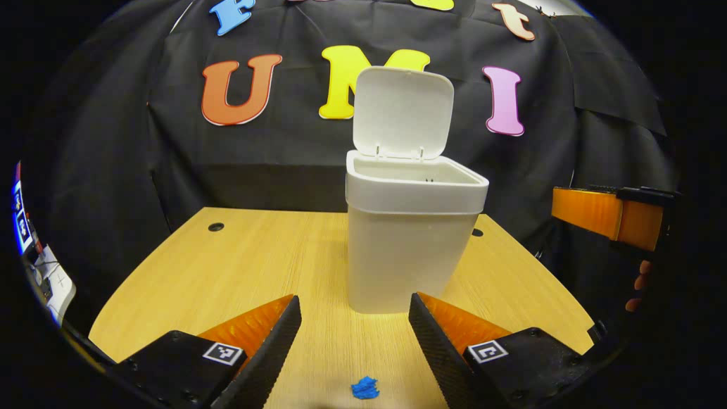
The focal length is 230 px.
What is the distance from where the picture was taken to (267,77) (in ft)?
1.810

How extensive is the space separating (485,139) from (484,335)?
0.748m

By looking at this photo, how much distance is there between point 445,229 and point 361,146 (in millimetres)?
234

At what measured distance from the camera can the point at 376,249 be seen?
0.929 ft

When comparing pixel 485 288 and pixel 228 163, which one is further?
pixel 228 163

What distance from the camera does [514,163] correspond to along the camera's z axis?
64.7 cm

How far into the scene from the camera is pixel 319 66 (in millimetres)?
556

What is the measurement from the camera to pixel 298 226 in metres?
0.612

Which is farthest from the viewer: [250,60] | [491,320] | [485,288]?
[250,60]

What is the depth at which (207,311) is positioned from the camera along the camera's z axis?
28.3 centimetres

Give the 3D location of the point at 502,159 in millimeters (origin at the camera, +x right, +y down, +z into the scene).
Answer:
(483, -177, 659)

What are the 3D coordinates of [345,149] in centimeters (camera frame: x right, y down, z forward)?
(-5.5, -19.0, 66.7)

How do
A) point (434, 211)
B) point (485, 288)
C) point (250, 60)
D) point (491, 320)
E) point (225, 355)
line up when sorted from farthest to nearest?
1. point (250, 60)
2. point (485, 288)
3. point (491, 320)
4. point (434, 211)
5. point (225, 355)

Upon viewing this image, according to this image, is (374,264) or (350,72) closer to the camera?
(374,264)

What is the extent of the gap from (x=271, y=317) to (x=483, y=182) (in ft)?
0.932

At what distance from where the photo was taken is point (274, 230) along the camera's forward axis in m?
0.576

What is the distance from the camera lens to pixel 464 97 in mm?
629

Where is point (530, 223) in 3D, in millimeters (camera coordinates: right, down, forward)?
(638, 80, 682)

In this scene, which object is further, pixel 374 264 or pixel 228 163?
pixel 228 163

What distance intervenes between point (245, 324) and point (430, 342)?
0.330ft

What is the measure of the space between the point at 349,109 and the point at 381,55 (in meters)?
0.232

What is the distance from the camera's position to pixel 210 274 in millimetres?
372

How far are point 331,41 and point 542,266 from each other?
978mm
